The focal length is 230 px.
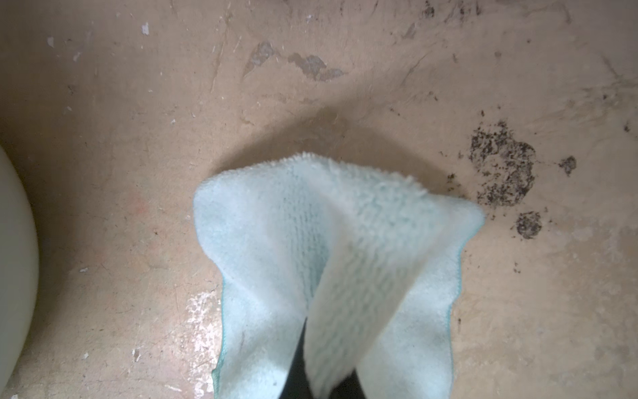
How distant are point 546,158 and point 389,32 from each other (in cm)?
14.2

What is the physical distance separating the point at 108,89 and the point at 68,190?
0.251ft

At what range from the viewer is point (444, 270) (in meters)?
0.156

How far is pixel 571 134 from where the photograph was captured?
164mm

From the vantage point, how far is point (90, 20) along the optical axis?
16.8 centimetres

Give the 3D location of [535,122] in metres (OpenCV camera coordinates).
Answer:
(0.157, -0.052, 0.164)

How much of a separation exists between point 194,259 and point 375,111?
0.549 ft

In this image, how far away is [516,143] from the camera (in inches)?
6.48

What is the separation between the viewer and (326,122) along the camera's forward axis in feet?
0.544

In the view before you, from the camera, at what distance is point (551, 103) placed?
0.164m

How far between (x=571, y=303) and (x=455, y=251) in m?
0.096

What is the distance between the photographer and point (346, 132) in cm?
16.6

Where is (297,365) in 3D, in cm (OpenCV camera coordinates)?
(-0.6, 4.4, 6.5)

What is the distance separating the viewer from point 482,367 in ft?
0.546

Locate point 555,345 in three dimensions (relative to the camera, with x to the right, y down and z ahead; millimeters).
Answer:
(174, 100, 166)

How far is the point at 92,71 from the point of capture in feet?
0.552

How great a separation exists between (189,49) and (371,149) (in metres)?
0.150
